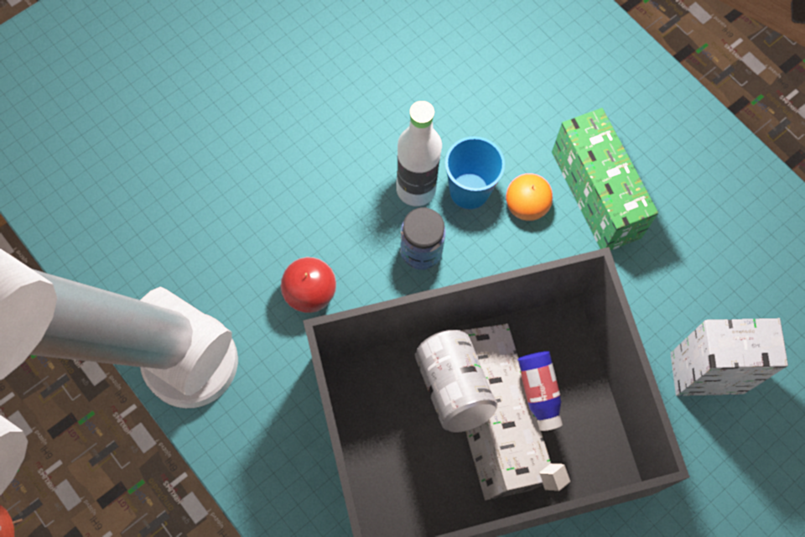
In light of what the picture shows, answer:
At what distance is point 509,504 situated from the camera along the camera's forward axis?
1.296 meters

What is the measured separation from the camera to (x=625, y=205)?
1.345 metres

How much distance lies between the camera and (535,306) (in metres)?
1.387

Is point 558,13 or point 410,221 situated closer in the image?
point 410,221

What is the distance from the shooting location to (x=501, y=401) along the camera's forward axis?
1.264 metres

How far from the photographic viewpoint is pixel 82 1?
5.107 feet

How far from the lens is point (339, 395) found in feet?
4.404

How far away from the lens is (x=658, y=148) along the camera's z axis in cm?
148.4

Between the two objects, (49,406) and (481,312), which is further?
(49,406)

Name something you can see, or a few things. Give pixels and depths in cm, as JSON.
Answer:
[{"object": "jar", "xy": [423, 238], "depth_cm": 132.4}]

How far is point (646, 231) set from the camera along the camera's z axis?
1405mm

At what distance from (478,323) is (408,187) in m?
0.218

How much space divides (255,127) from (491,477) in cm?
63.7

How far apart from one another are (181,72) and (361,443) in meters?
0.645

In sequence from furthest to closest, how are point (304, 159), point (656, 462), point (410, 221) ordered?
point (304, 159) → point (410, 221) → point (656, 462)

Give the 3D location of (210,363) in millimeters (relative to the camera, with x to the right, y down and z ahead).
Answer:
(-247, 122, 1249)

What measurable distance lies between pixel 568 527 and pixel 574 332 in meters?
0.269

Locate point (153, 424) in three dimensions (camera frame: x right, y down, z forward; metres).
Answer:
(-0.574, 0.361, 2.245)
